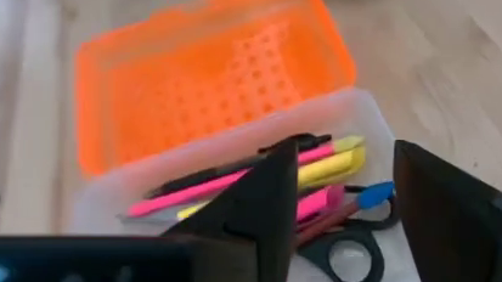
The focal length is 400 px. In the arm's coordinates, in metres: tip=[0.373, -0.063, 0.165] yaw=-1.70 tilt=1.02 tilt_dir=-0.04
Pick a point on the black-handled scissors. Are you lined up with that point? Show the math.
Black-handled scissors: at (350, 255)
Spot straight below the gripper: (365, 278)
Error right in the picture ≈ -0.008 m
Error up in the picture ≈ 0.014 m
Picture right, in the arm's axes = (cos(yaw), sin(yaw)) = (cos(-1.70), sin(-1.70)) = (-0.129, -0.992)
Picture up, in the arm's axes = (-sin(yaw), cos(yaw)) = (0.992, -0.129)
Move = error right * picture right + error up * picture up = -0.008 * (-0.129, -0.992) + 0.014 * (0.992, -0.129) = (0.015, 0.006) m
Target = tip + move = (0.373, -0.063) + (0.015, 0.006) = (0.388, -0.057) m
Distance to move = sqrt(0.015^2 + 0.006^2) = 0.016 m
Lined up (within 0.02 m)? 0.016 < 0.02, so yes
